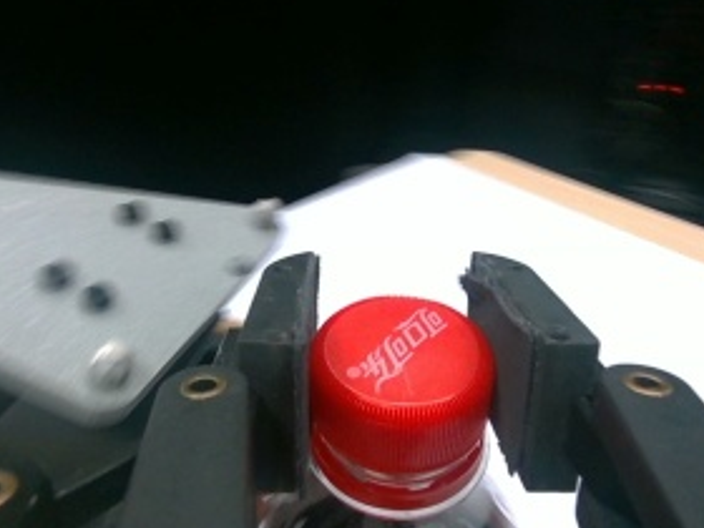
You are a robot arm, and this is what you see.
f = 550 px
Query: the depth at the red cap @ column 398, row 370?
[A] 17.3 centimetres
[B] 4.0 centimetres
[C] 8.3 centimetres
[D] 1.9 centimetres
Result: C
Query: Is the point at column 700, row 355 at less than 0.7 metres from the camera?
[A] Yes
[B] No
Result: A
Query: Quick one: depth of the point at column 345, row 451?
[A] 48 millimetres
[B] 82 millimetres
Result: B
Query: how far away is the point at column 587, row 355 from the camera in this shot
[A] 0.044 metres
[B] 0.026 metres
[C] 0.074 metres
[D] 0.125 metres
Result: C
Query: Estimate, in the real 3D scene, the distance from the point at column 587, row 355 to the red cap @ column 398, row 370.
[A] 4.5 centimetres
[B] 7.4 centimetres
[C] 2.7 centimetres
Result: C
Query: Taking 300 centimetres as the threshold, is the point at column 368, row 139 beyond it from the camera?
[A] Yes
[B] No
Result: B
